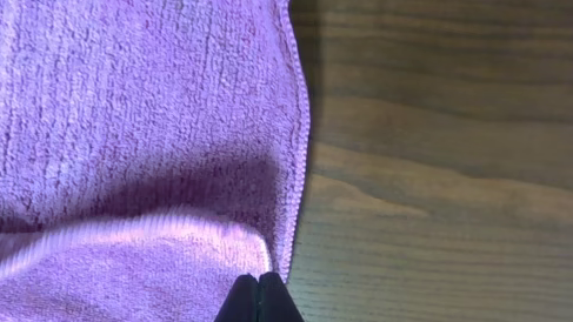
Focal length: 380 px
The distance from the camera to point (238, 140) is 181 mm.
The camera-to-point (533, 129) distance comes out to 178 mm.
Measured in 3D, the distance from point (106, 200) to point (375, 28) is 153 mm.
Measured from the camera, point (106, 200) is 185 mm away.
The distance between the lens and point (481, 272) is 183 mm.
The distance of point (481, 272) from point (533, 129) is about 68 mm.
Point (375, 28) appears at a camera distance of 177 mm.
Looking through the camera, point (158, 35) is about 178 mm away.
